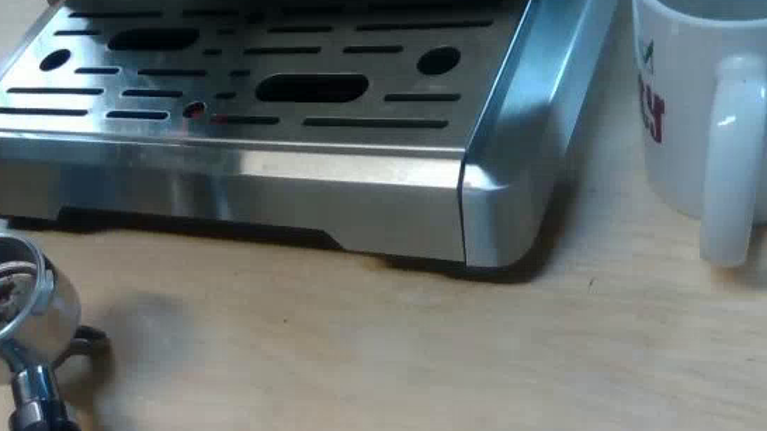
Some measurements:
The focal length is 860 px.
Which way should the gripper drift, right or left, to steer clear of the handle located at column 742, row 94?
left
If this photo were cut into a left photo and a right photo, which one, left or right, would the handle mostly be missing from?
left
